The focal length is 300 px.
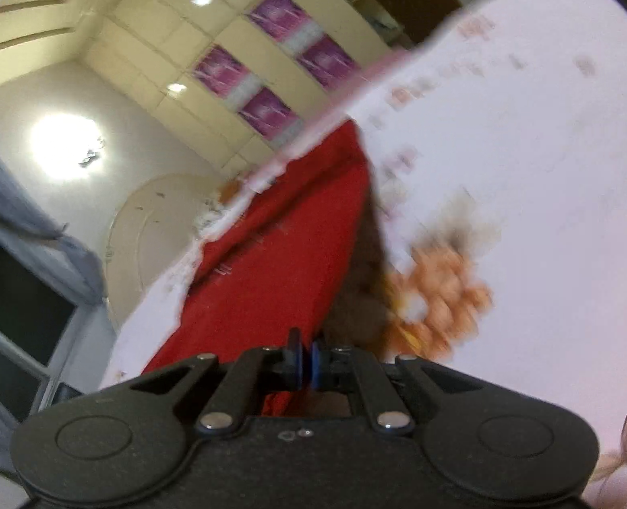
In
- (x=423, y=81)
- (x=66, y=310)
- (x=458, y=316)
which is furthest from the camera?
(x=66, y=310)

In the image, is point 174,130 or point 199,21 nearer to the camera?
point 199,21

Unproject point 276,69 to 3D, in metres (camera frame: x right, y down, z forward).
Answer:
(-0.320, -1.650, 2.285)

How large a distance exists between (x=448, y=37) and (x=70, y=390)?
1.850 meters

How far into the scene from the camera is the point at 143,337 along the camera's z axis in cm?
72.6

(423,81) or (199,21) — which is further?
(199,21)

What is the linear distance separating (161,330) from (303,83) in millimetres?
2466

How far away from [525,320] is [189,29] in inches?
117.40

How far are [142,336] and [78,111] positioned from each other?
7.310ft

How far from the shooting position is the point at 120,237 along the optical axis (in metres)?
1.539

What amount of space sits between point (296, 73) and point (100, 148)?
174.9 centimetres

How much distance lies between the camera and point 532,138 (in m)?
0.214

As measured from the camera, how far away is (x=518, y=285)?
0.165 meters

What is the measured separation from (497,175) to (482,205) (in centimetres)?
3.7

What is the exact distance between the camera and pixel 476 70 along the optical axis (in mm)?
337

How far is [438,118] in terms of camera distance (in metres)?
0.340

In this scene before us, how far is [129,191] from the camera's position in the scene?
182.9 centimetres

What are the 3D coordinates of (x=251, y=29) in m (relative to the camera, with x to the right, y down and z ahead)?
(-0.519, -1.954, 2.019)

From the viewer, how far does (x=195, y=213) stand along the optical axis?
7.179 feet

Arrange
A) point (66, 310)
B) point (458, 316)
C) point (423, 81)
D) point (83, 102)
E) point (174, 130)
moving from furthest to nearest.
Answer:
point (174, 130) > point (83, 102) > point (66, 310) > point (423, 81) > point (458, 316)

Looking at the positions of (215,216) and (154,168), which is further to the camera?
(154,168)

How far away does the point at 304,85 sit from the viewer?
2399 mm

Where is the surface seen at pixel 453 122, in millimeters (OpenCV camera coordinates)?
(171, -163, 314)
